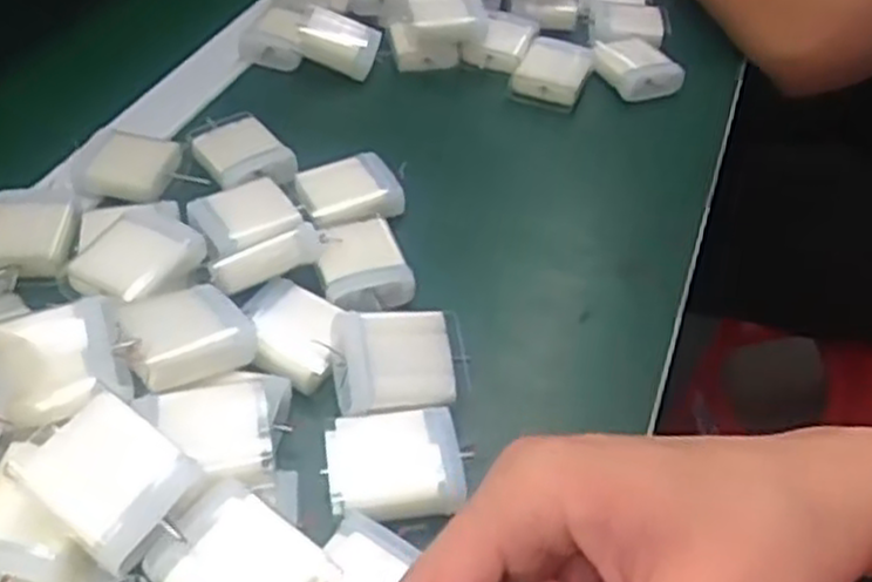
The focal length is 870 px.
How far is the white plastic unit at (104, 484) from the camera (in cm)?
28.5
